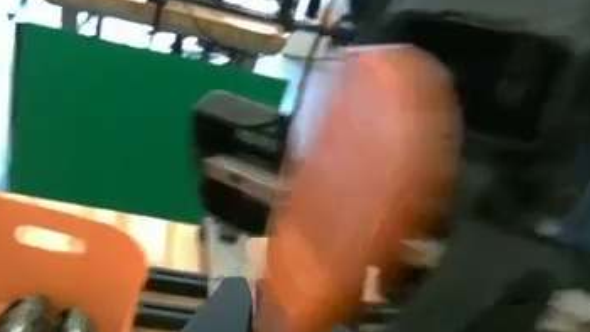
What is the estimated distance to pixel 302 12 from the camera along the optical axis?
6.576 ft

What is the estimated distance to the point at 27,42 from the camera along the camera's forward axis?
166.7 cm

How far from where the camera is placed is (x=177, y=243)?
0.651m

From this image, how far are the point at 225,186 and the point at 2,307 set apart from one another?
14.43 inches

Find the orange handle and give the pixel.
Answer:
(358, 204)

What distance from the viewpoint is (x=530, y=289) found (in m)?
0.151

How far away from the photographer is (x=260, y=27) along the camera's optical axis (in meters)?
1.867

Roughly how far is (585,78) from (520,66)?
0.015 m

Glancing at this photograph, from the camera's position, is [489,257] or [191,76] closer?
[489,257]

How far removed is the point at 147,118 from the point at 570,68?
167.0 centimetres

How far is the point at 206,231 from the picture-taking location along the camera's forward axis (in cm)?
67.3

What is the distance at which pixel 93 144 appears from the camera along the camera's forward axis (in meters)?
1.772

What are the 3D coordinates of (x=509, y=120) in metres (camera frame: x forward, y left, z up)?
(0.169, -0.060, 0.012)

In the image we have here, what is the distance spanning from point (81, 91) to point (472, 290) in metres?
1.749

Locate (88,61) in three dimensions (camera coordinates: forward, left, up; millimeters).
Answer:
(1676, 655, 333)

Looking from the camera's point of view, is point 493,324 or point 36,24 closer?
point 493,324

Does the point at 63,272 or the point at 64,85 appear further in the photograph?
the point at 64,85

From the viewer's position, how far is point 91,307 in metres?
0.480
